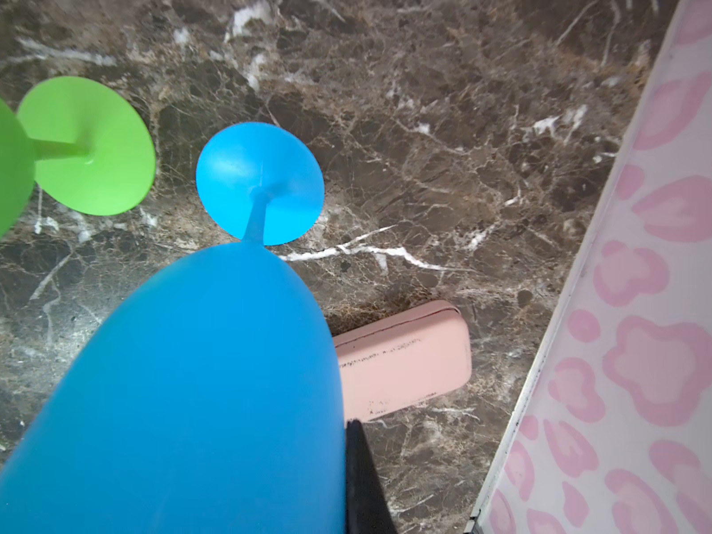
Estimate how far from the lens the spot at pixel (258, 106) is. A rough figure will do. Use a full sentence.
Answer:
The estimated depth of the spot at pixel (258, 106) from the camera is 19 cm.
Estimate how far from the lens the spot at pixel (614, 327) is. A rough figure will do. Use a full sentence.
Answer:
The estimated depth of the spot at pixel (614, 327) from the camera is 32 cm.
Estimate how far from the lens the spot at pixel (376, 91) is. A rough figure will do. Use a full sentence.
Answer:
The estimated depth of the spot at pixel (376, 91) from the camera is 20 cm.
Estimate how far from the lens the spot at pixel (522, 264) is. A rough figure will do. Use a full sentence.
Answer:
The estimated depth of the spot at pixel (522, 264) from the camera is 27 cm.
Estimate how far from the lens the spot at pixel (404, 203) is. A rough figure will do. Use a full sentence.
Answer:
The estimated depth of the spot at pixel (404, 203) from the camera is 23 cm.
